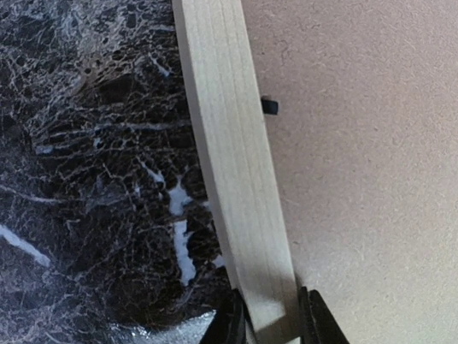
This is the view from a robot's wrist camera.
Question: Is the arm lined up on the marble seen at (111, 258), give or take 3.6 centimeters?
Answer: no

